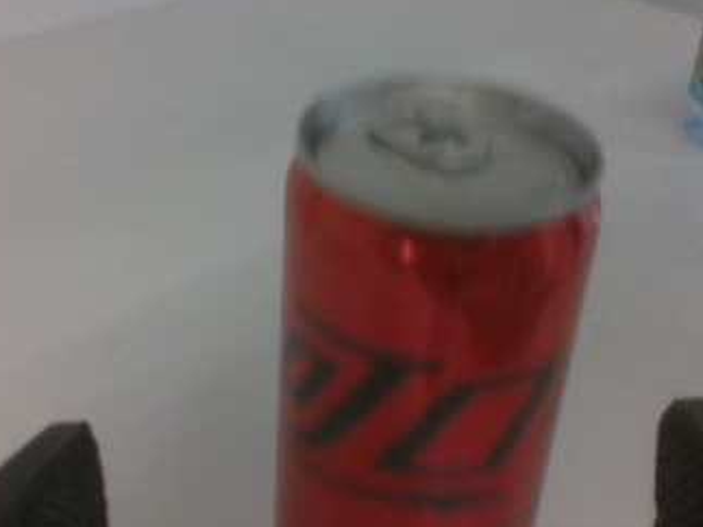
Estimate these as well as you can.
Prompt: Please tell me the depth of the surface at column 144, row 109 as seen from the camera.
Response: around 521 mm

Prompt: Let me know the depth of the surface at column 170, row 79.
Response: around 557 mm

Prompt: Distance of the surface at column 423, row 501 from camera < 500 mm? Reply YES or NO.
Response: YES

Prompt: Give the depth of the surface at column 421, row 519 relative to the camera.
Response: around 233 mm

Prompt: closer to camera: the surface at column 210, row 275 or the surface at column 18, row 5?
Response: the surface at column 210, row 275

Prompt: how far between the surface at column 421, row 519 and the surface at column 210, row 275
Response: around 183 mm

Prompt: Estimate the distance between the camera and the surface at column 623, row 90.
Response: around 583 mm

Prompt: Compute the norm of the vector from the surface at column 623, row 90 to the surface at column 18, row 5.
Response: around 361 mm

